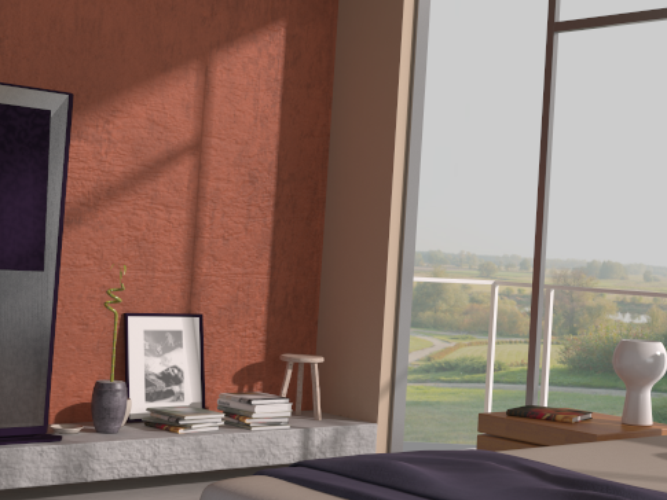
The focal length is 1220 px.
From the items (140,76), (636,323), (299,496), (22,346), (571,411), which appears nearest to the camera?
(299,496)

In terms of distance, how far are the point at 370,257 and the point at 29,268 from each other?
78.7 inches

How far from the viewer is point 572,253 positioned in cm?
2362

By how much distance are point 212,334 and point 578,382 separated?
1786 cm

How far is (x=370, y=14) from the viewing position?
6961 millimetres

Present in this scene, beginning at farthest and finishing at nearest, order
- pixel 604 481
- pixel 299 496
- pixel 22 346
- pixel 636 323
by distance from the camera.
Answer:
pixel 636 323 > pixel 22 346 > pixel 604 481 > pixel 299 496

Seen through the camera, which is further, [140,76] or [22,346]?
[140,76]

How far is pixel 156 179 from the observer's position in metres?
6.48

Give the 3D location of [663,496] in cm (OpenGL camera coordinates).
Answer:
(87, -65, -317)

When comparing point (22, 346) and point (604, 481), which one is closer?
point (604, 481)

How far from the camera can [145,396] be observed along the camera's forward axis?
6.39 meters

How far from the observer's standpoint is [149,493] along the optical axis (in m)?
5.93

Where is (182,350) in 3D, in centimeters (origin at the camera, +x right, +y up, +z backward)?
(-79, -53, -656)

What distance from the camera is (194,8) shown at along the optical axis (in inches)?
259

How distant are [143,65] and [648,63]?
1887 cm

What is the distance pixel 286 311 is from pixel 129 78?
1602mm

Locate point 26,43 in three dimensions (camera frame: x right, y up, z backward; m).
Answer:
(-1.46, 1.00, -6.01)

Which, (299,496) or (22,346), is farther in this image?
(22,346)

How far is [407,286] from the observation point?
6.80 m

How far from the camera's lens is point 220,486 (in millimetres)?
3259

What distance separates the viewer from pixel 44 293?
18.5 feet

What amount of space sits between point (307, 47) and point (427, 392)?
56.3 ft

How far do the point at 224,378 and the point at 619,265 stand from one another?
17939 millimetres
